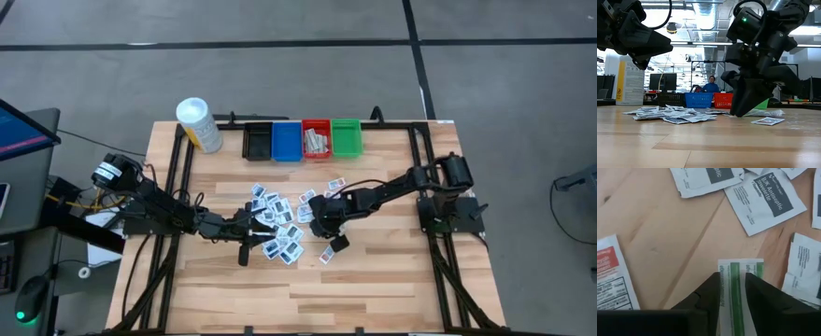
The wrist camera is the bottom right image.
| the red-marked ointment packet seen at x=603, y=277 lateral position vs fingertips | 0.088 m left. |
